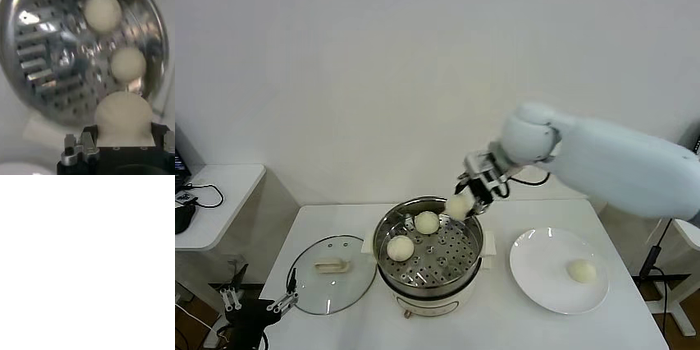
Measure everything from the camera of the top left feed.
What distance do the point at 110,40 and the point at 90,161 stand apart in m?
0.295

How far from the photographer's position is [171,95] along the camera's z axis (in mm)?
592

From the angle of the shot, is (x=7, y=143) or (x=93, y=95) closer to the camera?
(x=93, y=95)

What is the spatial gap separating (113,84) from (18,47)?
188 millimetres

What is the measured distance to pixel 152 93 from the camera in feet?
1.159

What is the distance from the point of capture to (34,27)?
35.9 cm

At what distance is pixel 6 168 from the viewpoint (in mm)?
457

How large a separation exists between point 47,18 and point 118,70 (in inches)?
6.51

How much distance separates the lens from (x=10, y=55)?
1.078 feet

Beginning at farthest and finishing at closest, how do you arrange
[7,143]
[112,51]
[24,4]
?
1. [7,143]
2. [112,51]
3. [24,4]

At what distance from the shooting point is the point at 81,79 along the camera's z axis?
380 mm

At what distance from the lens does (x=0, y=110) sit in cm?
47.1

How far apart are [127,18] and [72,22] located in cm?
11.8

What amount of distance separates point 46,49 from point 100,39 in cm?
10.8

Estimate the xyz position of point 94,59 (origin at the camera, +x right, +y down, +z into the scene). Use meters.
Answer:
(0.015, -0.057, 0.387)

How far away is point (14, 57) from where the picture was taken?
1.105 ft

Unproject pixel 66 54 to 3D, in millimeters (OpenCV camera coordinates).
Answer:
(-38, -63, 375)

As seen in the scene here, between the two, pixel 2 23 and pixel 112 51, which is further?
pixel 112 51

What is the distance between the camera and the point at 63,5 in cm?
37.7

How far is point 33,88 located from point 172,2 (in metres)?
0.582

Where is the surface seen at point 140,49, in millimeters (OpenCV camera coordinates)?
(116, -82, 400)

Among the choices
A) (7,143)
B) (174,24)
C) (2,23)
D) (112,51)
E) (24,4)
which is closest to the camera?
(2,23)
